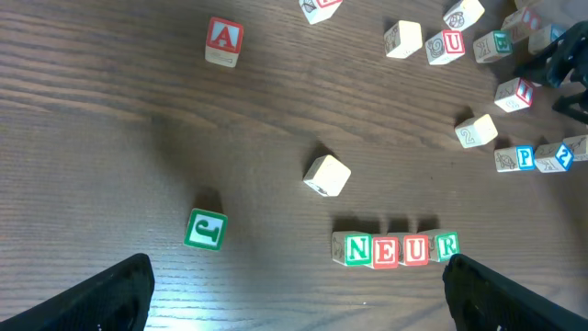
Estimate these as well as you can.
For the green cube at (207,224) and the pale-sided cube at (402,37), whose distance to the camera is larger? pale-sided cube
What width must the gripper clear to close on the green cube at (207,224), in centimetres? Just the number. 2.9
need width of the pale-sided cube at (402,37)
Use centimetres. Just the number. 4.2
